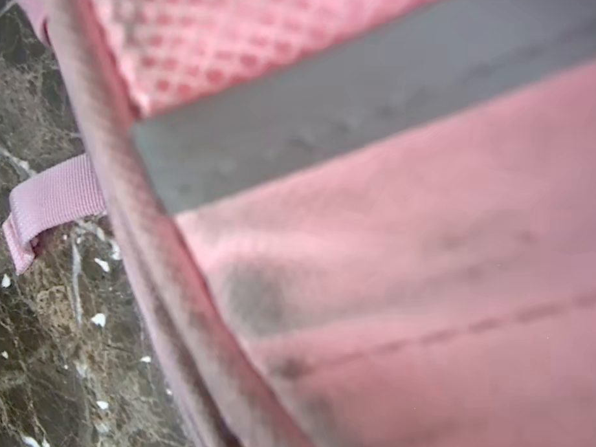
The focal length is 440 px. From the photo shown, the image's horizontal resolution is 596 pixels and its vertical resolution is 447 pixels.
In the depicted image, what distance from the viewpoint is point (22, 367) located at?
0.203 metres

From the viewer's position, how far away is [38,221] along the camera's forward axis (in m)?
0.189

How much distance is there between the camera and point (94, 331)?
0.181 metres

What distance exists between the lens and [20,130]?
194 mm

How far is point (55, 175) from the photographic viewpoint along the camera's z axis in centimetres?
18.4

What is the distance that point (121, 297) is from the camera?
173 millimetres

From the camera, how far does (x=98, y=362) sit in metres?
0.181

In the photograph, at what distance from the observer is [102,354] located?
180 mm

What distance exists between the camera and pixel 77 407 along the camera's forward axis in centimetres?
18.8
